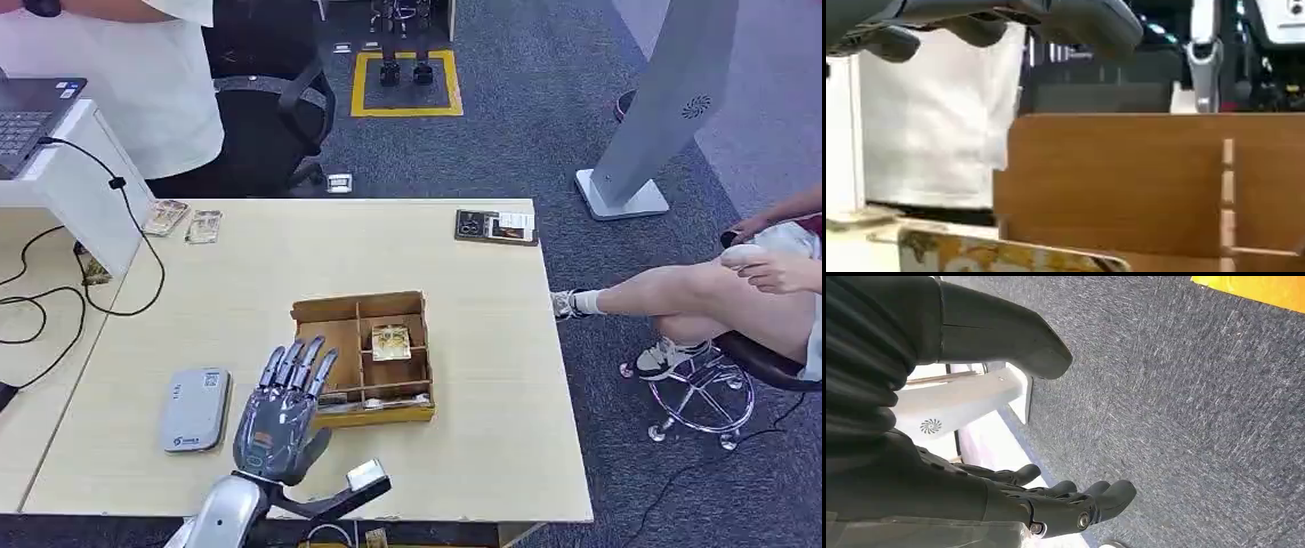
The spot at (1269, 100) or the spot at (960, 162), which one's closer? The spot at (960, 162)
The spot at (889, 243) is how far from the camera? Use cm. 55.9 centimeters
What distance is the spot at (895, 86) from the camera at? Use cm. 72.7 centimeters
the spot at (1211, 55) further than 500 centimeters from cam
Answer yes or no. No
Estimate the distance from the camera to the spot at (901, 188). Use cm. 73.3 centimeters
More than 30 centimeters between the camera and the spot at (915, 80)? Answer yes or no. Yes
